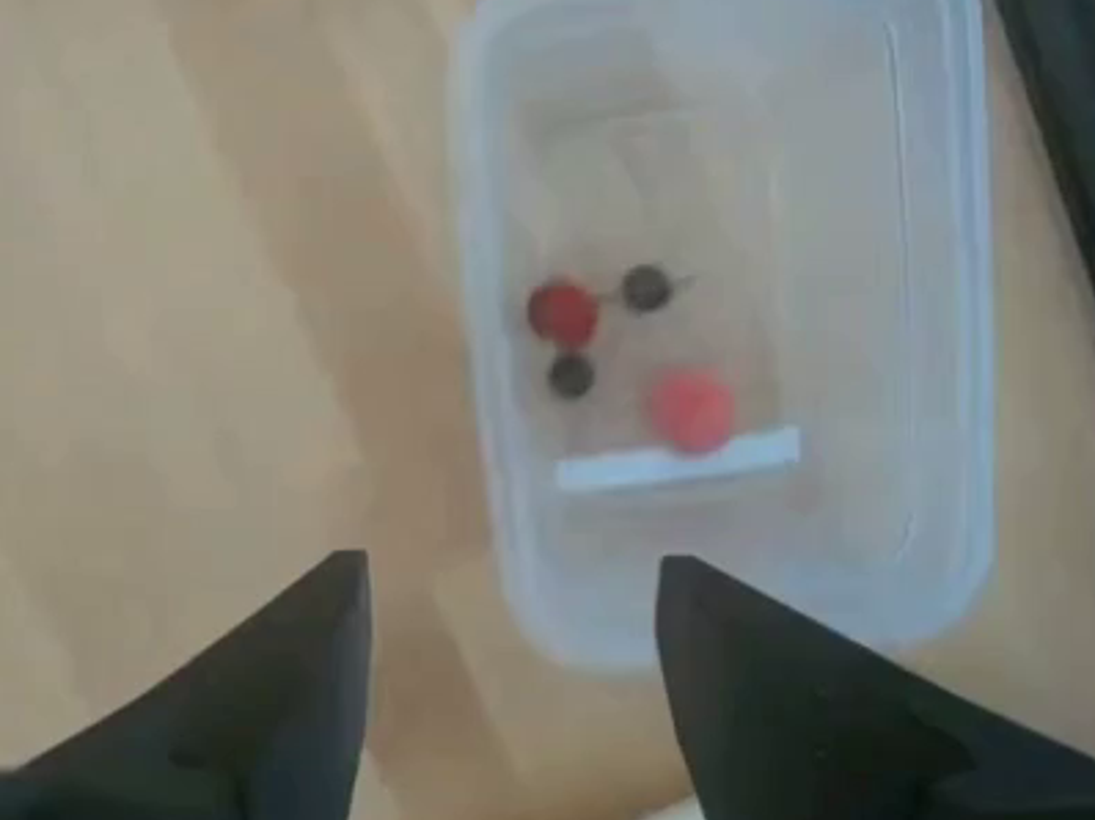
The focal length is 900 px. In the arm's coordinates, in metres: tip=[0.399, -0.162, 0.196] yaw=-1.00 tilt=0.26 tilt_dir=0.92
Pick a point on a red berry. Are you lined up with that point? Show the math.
Red berry: at (562, 306)
Going straight down, the gripper lands at: (514, 461)
Gap right in the picture ≈ 0.015 m
Gap up in the picture ≈ 0.052 m
Picture right, in the arm's axes = (cos(yaw), sin(yaw)) = (cos(-1.00), sin(-1.00)) = (0.540, -0.841)
Picture up, in the arm's axes = (-sin(yaw), cos(yaw)) = (0.841, 0.540)
Move = gap right * picture right + gap up * picture up = 0.015 * (0.540, -0.841) + 0.052 * (0.841, 0.540) = (0.052, 0.015) m
Goal = tip + move = (0.399, -0.162) + (0.052, 0.015) = (0.451, -0.147) m
Distance to move = sqrt(0.052^2 + 0.015^2) = 0.054 m
Lined up (within 0.02 m)? 0.054 >= 0.02, so no
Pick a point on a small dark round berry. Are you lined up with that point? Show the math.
Small dark round berry: at (570, 375)
Going straight down, the gripper lands at: (514, 461)
Gap right in the picture ≈ 0.019 m
Gap up in the picture ≈ 0.029 m
Picture right, in the arm's axes = (cos(yaw), sin(yaw)) = (cos(-1.00), sin(-1.00)) = (0.540, -0.841)
Picture up, in the arm's axes = (-sin(yaw), cos(yaw)) = (0.841, 0.540)
Move = gap right * picture right + gap up * picture up = 0.019 * (0.540, -0.841) + 0.029 * (0.841, 0.540) = (0.035, 0.000) m
Goal = tip + move = (0.399, -0.162) + (0.035, 0.000) = (0.434, -0.162) m
Distance to move = sqrt(0.035^2 + 0.000^2) = 0.035 m
Lined up (within 0.02 m)? 0.035 >= 0.02, so no
